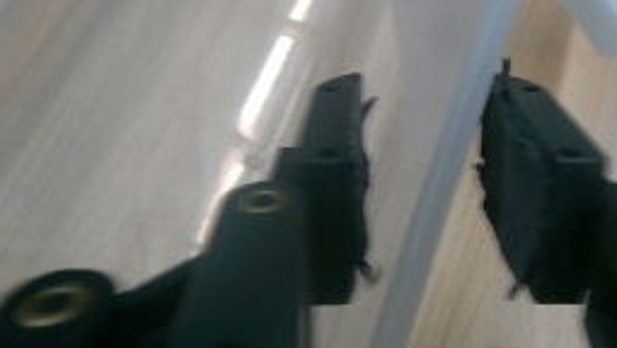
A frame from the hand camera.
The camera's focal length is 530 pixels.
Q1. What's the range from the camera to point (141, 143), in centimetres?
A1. around 20.8 centimetres

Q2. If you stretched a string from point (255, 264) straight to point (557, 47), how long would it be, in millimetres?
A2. around 167 millimetres

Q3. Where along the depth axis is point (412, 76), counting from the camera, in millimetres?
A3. around 193 millimetres

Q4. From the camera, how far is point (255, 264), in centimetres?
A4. around 6.8 centimetres

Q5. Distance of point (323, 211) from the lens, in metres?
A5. around 0.085 metres

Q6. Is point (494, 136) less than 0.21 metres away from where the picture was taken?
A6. yes

